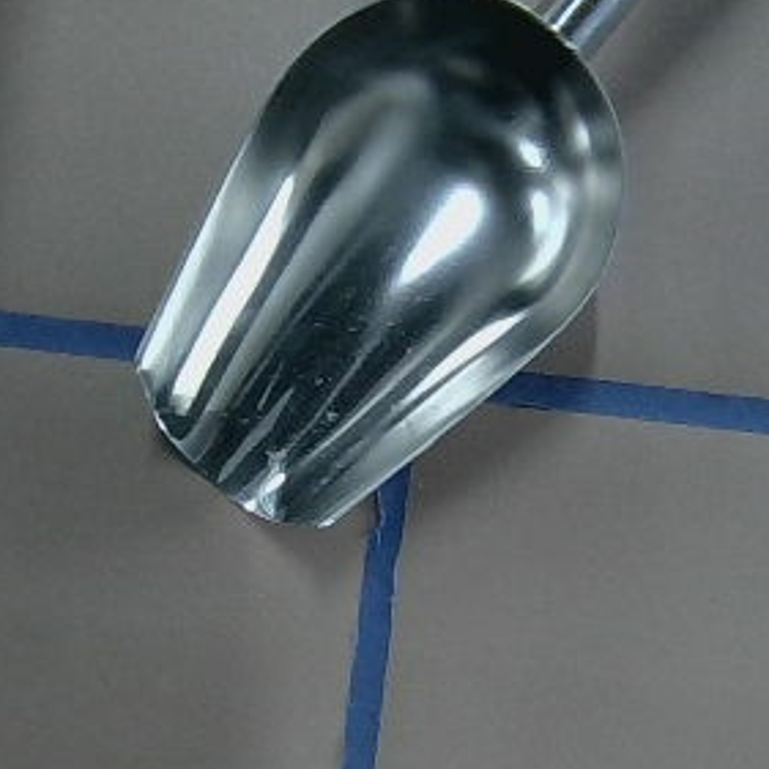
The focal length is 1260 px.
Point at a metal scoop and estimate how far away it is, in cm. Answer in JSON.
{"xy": [409, 228], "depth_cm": 33.6}
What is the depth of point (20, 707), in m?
0.362
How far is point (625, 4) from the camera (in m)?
0.316
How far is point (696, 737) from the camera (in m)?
0.361
